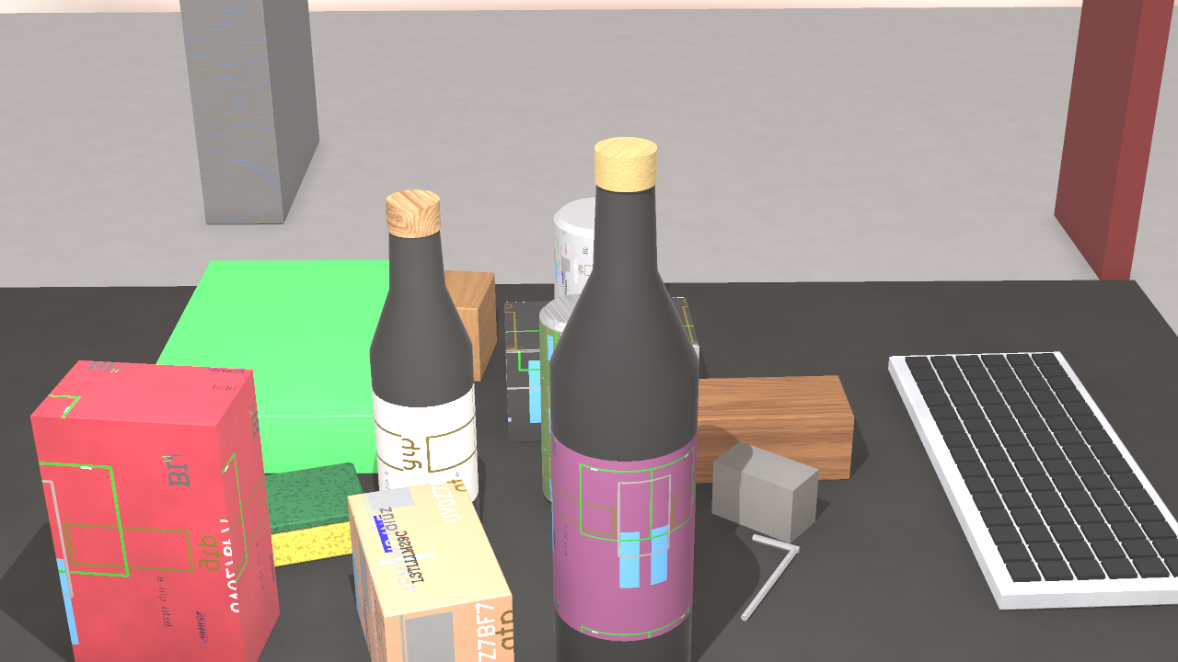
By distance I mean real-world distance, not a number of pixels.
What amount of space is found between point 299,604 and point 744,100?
12.415 feet

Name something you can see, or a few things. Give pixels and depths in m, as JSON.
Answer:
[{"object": "bottle", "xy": [624, 438], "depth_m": 0.784}]

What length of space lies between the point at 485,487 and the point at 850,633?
0.27 m

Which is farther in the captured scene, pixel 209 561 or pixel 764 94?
pixel 764 94

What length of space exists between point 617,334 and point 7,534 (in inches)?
18.21

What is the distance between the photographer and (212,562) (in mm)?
839

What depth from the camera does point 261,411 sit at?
3.454 feet

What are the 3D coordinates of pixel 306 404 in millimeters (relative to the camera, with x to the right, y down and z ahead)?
(-188, 49, 1061)

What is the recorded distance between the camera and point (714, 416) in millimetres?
1034

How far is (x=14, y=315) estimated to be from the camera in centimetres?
128.9

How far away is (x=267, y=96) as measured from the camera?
142.34 inches

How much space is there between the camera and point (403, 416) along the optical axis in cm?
91.7

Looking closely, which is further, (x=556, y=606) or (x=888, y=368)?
(x=888, y=368)

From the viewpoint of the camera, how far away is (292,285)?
4.040ft

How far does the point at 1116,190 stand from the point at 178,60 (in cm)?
293.5

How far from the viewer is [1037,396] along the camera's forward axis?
3.689 feet

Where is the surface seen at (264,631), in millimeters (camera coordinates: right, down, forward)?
(-183, 169, 899)

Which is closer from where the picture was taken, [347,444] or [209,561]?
[209,561]
